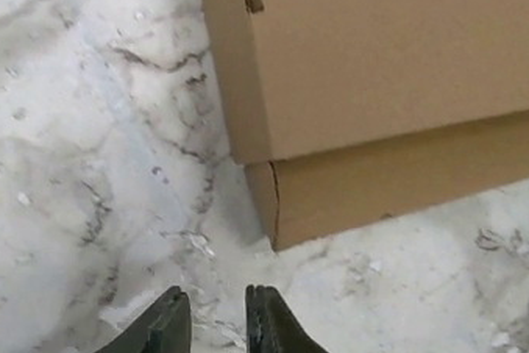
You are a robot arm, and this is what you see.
> Is the box at (448,19) right of the gripper or left of it? Reply in plain English.
Right, as far as I can tell.
> How far ahead, along the approach direction, is the box at (448,19) from the gripper fingers? Reply in plain English.
85 mm along the approach axis.
